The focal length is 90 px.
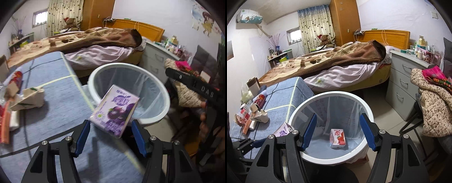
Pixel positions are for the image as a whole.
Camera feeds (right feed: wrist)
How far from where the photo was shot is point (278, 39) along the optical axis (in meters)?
1.882

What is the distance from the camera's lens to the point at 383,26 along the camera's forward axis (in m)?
0.957

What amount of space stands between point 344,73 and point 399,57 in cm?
48.9

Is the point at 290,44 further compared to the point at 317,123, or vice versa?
the point at 290,44

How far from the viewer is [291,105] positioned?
0.297m

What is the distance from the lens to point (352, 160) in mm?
150

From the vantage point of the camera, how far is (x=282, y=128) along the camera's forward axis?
0.154 m

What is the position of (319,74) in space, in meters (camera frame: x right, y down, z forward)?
(-0.134, -0.146, 0.641)

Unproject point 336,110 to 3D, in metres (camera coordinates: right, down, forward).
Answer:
(-0.002, 0.067, 0.335)

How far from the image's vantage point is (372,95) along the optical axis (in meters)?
1.018

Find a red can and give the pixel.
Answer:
(260, 99)

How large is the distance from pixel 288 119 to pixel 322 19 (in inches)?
112.74

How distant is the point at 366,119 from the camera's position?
0.098 m

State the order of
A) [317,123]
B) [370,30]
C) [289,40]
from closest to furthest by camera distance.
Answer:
[317,123]
[370,30]
[289,40]

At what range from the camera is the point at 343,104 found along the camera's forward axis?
1.027 feet

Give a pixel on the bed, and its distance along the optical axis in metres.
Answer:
(339, 63), 0.673 metres

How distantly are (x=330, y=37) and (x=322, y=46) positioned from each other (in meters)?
0.430

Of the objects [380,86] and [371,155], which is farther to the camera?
[380,86]

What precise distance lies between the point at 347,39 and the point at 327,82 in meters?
1.682
